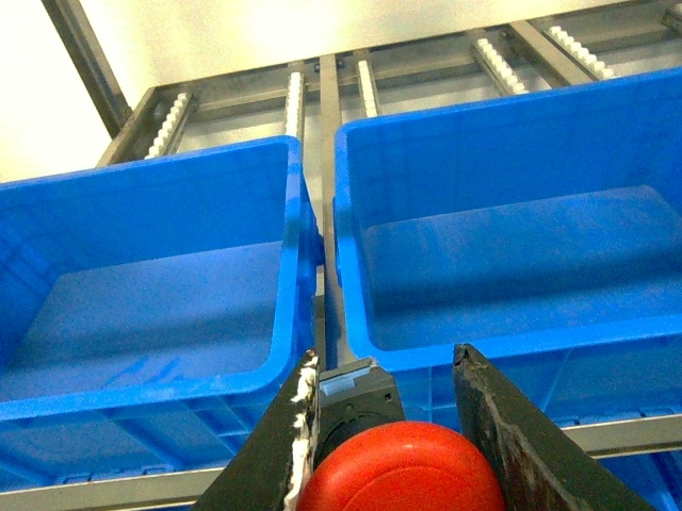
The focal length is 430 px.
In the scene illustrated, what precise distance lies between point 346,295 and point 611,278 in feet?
1.123

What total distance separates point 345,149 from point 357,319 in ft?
0.733

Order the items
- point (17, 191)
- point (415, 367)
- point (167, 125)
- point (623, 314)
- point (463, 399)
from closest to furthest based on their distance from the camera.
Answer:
point (463, 399) → point (415, 367) → point (623, 314) → point (17, 191) → point (167, 125)

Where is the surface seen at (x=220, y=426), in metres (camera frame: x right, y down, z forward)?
(-0.102, 0.125, 0.333)

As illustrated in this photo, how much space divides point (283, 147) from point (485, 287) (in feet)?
0.932

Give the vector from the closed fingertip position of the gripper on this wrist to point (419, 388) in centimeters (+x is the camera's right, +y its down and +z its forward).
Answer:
(4.0, 6.4, 20.4)

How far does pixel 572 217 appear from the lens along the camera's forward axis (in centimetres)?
54.8

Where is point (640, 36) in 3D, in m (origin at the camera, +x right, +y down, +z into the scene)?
(0.690, -0.546, 1.017)

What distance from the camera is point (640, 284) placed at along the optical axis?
1.558 feet

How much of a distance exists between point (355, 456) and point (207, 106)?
114.9 centimetres

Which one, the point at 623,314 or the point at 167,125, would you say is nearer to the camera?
the point at 623,314

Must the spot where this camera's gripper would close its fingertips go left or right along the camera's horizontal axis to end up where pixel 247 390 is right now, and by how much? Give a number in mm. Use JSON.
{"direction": "left", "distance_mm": 75}

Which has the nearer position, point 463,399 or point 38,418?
point 463,399

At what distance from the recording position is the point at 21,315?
55.8 centimetres

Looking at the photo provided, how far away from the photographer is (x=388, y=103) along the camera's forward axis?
1.090 m

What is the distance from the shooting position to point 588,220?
54.1 cm

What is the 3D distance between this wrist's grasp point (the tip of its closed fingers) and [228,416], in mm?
259

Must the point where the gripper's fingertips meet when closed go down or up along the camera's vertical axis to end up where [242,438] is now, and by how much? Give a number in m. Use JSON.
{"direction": "down", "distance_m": 0.118}

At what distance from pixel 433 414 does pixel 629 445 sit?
21.5cm

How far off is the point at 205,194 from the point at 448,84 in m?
0.772

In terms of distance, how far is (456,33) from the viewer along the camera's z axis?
1.024 m

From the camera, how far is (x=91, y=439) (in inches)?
13.37

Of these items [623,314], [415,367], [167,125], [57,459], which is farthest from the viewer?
[167,125]

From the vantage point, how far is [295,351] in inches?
12.37

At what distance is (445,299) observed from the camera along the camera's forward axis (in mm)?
498

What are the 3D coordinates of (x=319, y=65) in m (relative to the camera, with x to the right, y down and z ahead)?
(-0.076, -0.484, 1.033)

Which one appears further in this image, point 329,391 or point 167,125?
point 167,125
